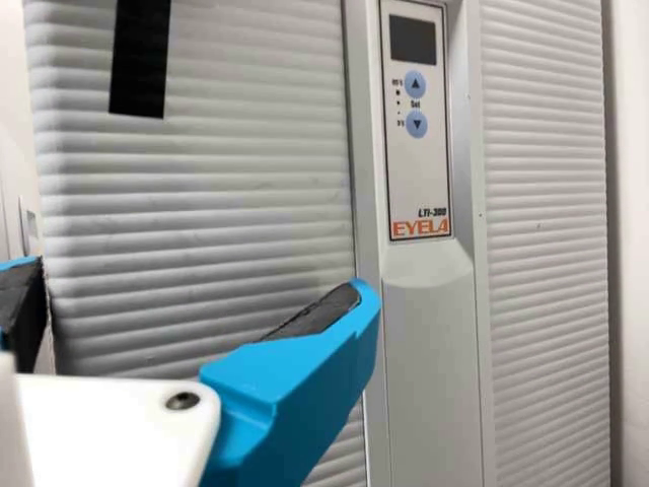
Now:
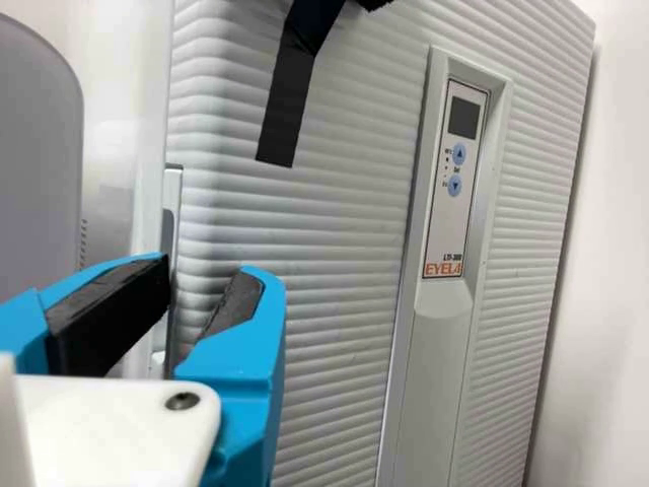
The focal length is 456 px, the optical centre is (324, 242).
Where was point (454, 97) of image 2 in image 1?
[392, 16]
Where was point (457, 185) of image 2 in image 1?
[420, 122]
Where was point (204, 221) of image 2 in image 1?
[55, 192]
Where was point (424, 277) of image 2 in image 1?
[392, 239]
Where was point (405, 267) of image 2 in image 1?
[357, 229]
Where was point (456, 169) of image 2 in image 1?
[415, 104]
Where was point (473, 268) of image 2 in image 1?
[465, 223]
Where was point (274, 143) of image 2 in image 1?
[132, 91]
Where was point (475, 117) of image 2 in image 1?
[430, 37]
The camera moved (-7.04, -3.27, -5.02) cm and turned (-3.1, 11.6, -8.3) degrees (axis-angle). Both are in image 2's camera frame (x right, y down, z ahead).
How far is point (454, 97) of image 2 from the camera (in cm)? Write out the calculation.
In image 1: (392, 16)
Lens distortion: small
With the camera's turn undone = (392, 16) rotated by (3.1, -11.6, 8.3) degrees = (334, -6)
Parallax in x = 334 - 454 = -120 px
Pixels from centre = 334 - 324 = 10 px
Depth = (focal length × move right - pixels from centre × move ahead) / parallax = (456 × (-7.04) - 10 × (-5.02)) / (-120) = (-3210.24 - (-50.2)) / (-120) = -3160.04 / (-120) = 26.3 cm
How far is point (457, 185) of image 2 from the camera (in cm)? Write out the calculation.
In image 1: (420, 122)
Lens distortion: small
With the camera's turn undone = (420, 122) rotated by (3.1, -11.6, 8.3) degrees = (345, 107)
Parallax in x = 345 - 457 = -112 px
Pixels from centre = 345 - 324 = 21 px
Depth = (focal length × move right - pixels from centre × move ahead) / parallax = (456 × (-7.04) - 21 × (-5.02)) / (-112) = (-3210.24 - (-105.42)) / (-112) = -3104.82 / (-112) = 27.7 cm
